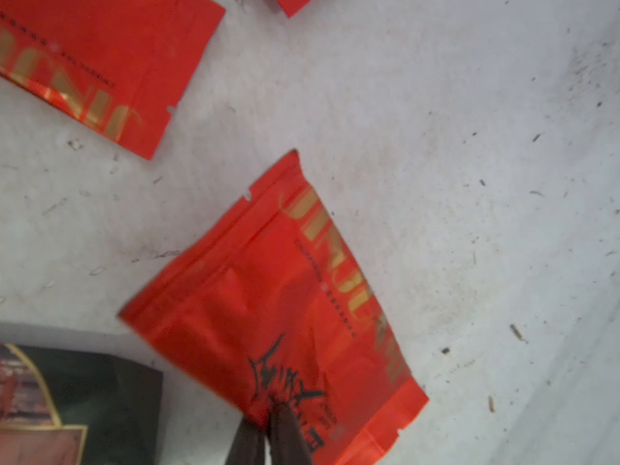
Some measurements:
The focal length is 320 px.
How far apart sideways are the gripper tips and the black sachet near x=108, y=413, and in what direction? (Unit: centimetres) left 4.8
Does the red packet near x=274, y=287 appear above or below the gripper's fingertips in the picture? Above.
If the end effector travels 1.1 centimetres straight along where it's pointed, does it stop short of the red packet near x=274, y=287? Yes.
